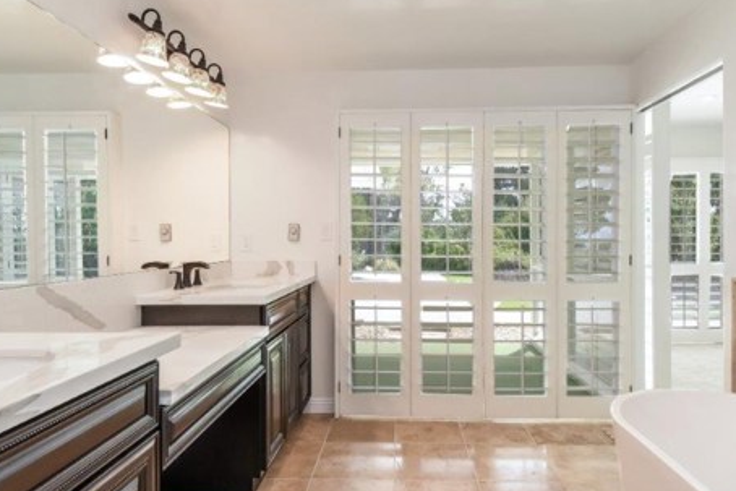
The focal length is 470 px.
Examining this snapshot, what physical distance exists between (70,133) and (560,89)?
2.88m

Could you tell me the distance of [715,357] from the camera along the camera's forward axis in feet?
15.8

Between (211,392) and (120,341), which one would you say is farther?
(211,392)

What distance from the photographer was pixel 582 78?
321 centimetres

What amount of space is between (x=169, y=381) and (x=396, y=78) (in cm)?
257

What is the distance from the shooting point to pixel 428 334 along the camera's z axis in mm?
3124

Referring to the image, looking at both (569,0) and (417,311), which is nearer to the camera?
(569,0)

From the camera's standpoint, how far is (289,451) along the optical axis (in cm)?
266

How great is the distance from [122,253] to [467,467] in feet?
6.63

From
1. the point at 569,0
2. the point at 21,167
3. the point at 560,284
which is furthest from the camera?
the point at 560,284

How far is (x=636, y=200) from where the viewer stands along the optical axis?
120 inches

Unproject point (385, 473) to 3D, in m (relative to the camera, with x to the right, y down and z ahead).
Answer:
(0.09, 1.18, 2.39)

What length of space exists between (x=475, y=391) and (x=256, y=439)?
1.53 meters

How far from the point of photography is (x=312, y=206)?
3270 mm

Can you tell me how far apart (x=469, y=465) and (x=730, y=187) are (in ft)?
6.10

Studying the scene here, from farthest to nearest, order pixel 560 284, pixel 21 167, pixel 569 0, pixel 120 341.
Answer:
pixel 560 284
pixel 569 0
pixel 21 167
pixel 120 341

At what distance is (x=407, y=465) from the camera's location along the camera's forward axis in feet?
8.14

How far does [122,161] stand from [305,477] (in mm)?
1747

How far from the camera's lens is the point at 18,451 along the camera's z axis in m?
0.81

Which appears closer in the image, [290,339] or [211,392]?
[211,392]

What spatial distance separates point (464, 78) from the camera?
127 inches

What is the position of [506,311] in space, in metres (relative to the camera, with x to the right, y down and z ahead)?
(0.91, 0.44, 3.09)

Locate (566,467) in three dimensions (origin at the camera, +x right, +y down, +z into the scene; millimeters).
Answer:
(1056, 1185, 2473)
